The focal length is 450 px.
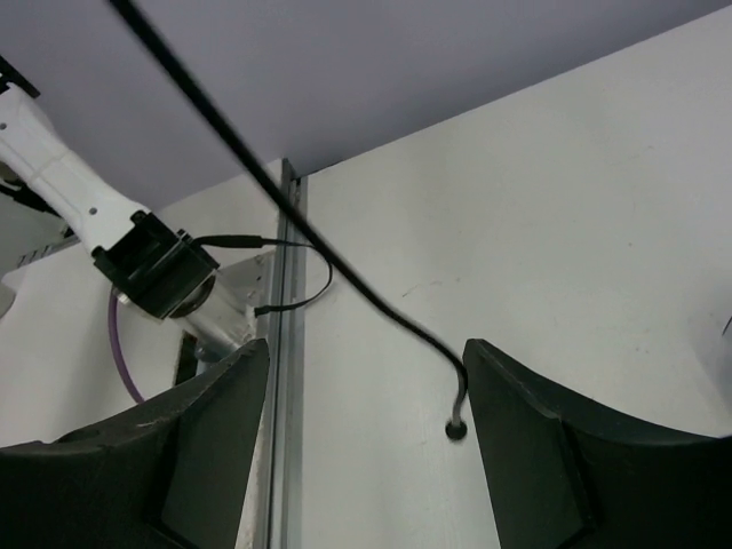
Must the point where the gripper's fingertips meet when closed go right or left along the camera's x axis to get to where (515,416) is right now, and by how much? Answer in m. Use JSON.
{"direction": "right", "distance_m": 0.033}

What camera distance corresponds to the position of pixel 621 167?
1.445 feet

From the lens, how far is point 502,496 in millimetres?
108

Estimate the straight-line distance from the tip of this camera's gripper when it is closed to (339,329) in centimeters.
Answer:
31.8

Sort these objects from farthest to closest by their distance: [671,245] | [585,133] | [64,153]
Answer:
[585,133], [64,153], [671,245]

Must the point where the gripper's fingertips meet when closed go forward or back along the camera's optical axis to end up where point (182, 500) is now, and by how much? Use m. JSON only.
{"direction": "back", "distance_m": 0.069}

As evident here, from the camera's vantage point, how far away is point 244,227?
62.1cm

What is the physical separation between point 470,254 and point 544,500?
0.383 m

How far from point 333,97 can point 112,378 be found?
0.460 m

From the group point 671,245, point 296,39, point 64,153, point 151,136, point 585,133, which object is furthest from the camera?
point 151,136

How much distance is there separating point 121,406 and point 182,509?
51.6cm

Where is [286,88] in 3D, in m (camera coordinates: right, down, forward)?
(-0.114, -0.252, 0.597)

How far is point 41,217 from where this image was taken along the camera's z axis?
1.895 metres

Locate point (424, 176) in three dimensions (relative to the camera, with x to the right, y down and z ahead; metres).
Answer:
(0.065, -0.123, 0.549)

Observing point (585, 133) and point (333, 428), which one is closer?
point (333, 428)

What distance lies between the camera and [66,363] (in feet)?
1.986

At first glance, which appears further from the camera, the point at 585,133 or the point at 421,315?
the point at 585,133

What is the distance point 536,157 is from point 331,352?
1.012ft

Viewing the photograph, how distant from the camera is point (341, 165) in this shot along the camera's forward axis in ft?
2.077

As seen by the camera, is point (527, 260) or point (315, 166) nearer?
point (527, 260)

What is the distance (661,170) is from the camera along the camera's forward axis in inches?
16.56

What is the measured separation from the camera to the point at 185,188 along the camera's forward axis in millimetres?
715

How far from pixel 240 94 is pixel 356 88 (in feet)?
0.509

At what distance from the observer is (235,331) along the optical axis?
46.9 cm

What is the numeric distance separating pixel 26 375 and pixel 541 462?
2.488ft

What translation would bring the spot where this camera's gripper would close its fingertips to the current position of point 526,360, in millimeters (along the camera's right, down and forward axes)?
(129, 45, 218)

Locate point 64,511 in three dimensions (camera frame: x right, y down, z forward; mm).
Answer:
(-36, 27, 52)
